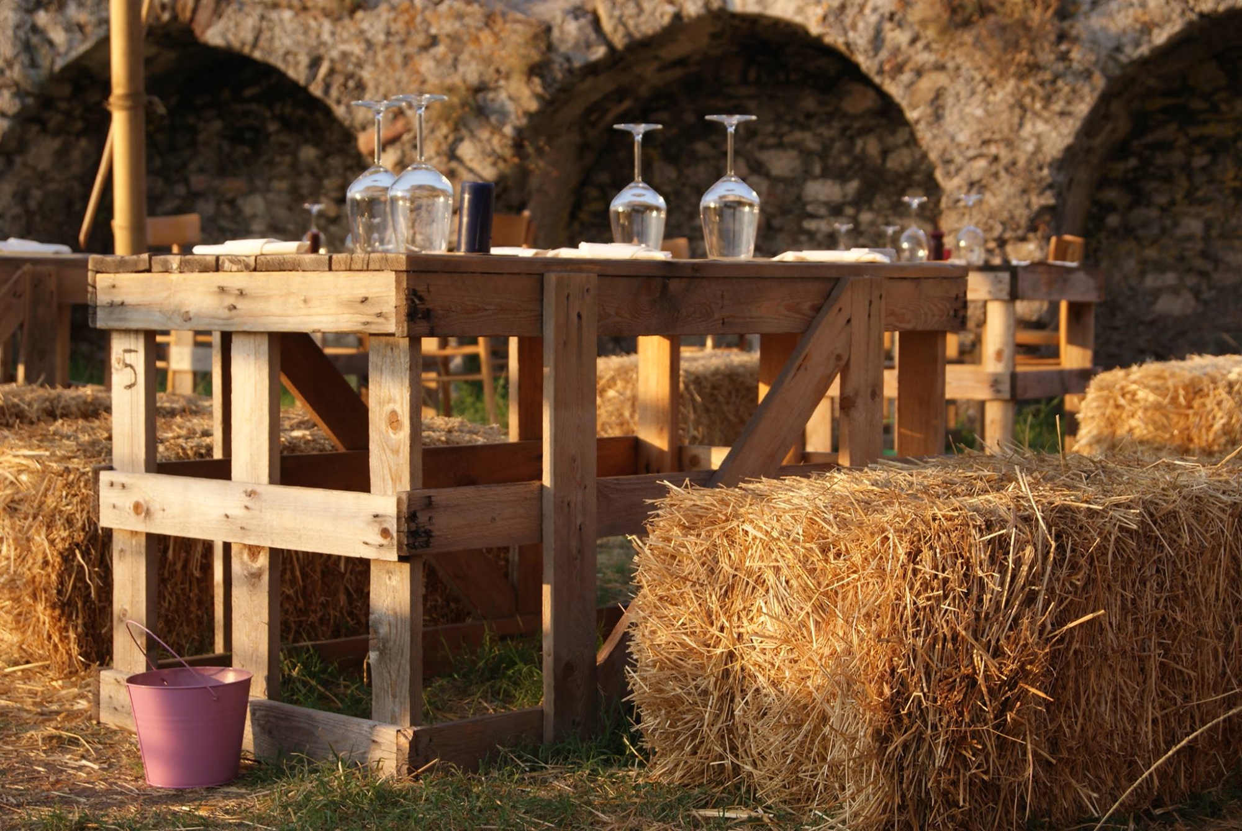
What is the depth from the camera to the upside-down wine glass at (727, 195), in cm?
343.2
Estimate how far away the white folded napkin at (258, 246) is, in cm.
287.1
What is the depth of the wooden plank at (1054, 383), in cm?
603.1
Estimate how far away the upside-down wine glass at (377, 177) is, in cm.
288.3
